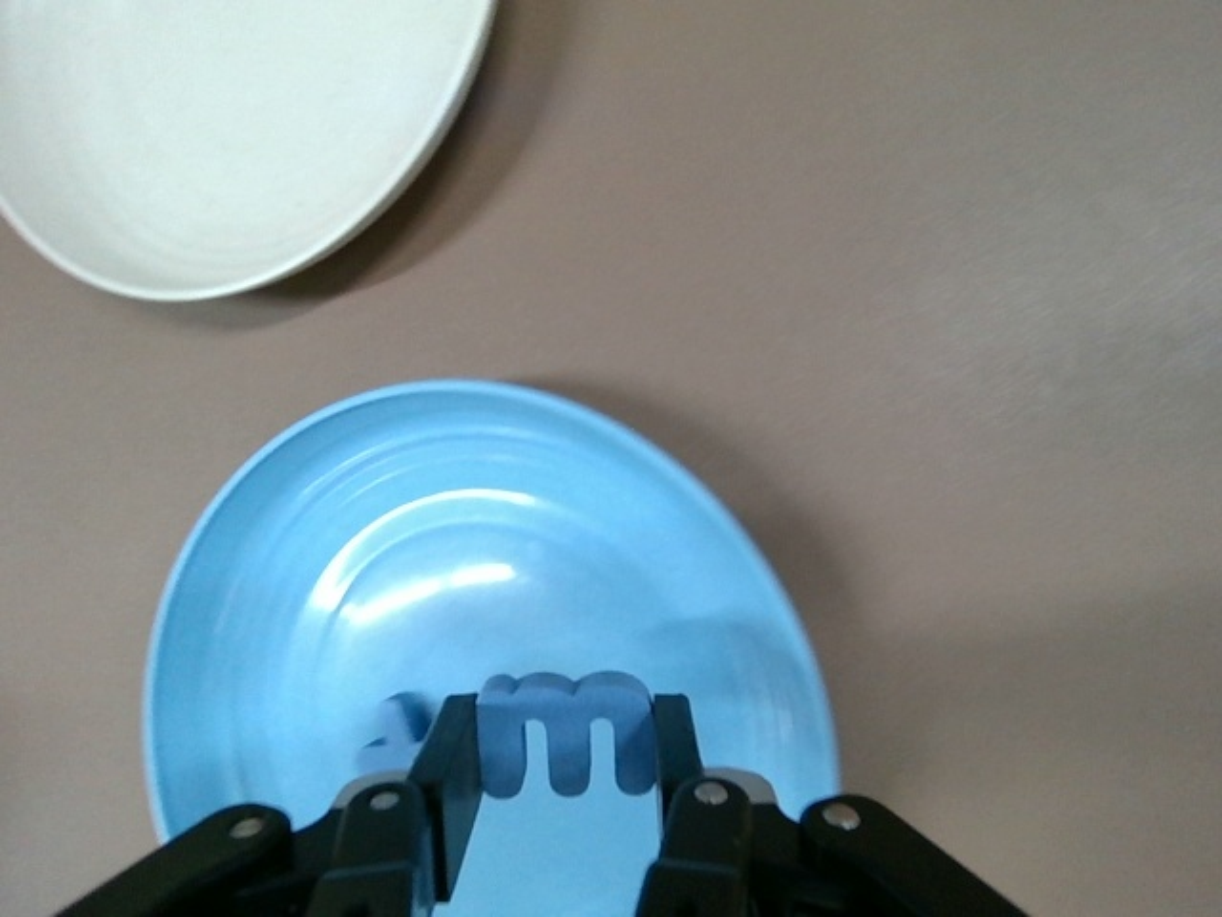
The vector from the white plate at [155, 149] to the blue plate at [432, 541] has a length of 17cm.
